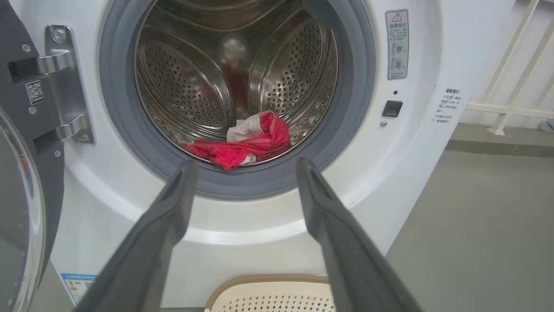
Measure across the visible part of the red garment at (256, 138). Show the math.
Physical span ≈ 16.1 cm
Opposite edges: (205, 159), (287, 126)
Span in pixels = √((287 - 205)² + (159 - 126)²) = 88 px
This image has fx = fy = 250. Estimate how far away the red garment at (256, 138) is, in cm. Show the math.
Distance = focal length · physical span / span in pixels = 250 · 16.1 / 88 = 45.7 cm
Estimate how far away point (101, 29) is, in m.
0.291
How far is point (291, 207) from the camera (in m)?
0.439
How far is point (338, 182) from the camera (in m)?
0.411
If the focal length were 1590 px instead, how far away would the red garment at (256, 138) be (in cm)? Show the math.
Distance = focal length · physical span / span in pixels = 1590 · 16.1 / 88 = 290.9 cm
